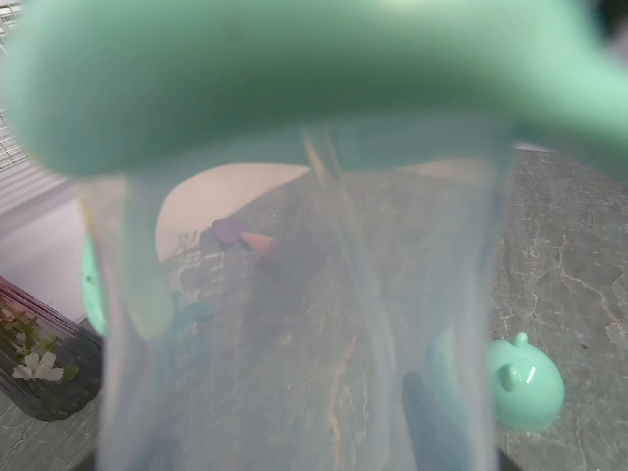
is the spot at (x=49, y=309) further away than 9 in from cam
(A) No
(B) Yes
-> B
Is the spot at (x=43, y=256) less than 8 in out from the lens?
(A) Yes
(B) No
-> B
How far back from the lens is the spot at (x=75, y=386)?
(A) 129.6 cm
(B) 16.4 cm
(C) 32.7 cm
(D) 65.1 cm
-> C
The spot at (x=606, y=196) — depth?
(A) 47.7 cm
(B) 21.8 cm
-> A
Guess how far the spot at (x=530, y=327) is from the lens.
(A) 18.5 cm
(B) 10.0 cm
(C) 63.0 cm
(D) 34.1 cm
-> D
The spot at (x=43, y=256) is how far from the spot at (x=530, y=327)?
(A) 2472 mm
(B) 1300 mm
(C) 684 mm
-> C
